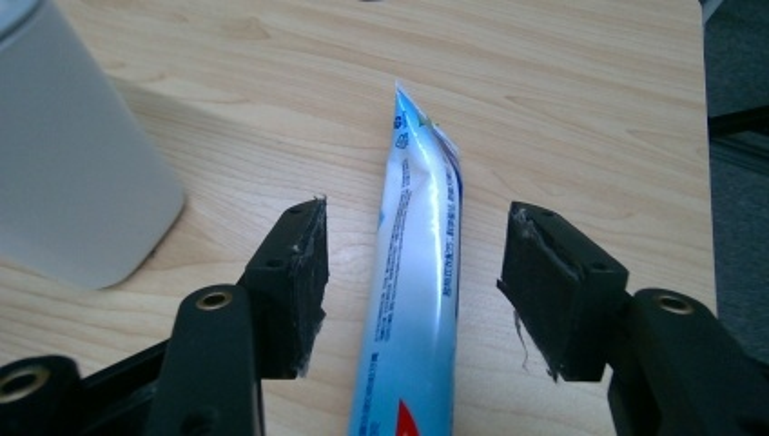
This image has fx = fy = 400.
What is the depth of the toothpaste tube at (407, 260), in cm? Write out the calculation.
True span ~ 3.4 cm
Edge pixels: (376, 259), (459, 263)
Apparent span = sqrt((459 - 376)**2 + (263 - 259)**2) = 83 px
Depth = focal length * true span / apparent span = 400 * 3.4 / 83 = 16.4 cm
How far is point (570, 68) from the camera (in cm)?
26.8
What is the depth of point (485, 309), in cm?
18.4
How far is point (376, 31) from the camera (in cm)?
28.5
